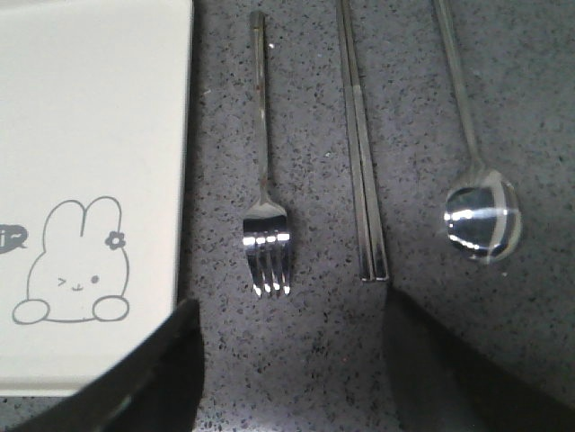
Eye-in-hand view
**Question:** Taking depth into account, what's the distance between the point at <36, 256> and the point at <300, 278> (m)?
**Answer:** Estimated: 0.153 metres.

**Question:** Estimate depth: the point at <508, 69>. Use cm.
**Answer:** I'd estimate 25.4 centimetres.

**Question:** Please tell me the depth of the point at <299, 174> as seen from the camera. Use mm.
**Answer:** Approximately 252 millimetres.

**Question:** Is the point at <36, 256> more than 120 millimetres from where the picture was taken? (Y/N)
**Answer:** Y

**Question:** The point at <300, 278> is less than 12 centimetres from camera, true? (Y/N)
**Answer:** N

